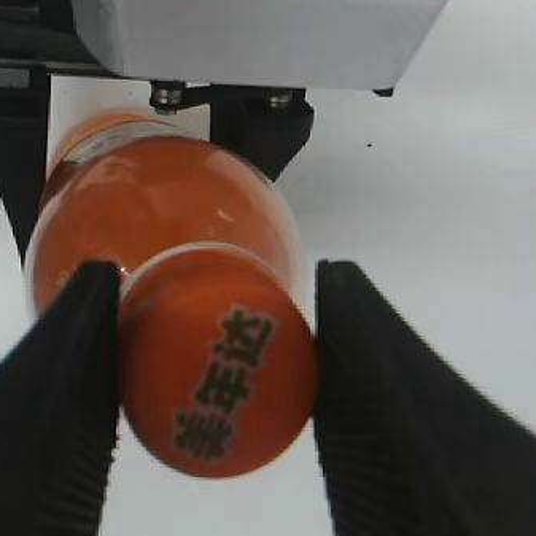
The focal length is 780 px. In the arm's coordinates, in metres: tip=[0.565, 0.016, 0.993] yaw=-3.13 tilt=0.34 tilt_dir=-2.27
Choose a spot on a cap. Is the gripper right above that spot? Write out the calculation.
Cap: pixel (220, 374)
Where the gripper would land: (220, 326)
Gap right in the image ≈ -0.002 m
Gap up in the image ≈ -0.003 m
Image right, in the arm's axes = (cos(yaw), sin(yaw)) = (cos(-3.13), sin(-3.13)) = (-1.000, -0.012)
Image up, in the arm's axes = (-sin(yaw), cos(yaw)) = (0.012, -1.000)
Move = gap right * image right + gap up * image up = -0.002 * (-1.000, -0.012) + (-0.003) * (0.012, -1.000) = (0.002, 0.003) m
Target = tip + move = (0.565, 0.016) + (0.002, 0.003) = (0.567, 0.019) m
Distance to move = sqrt(0.002^2 + 0.003^2) = 0.004 m
Lined up (within 0.02 m)? 0.004 < 0.02, so yes
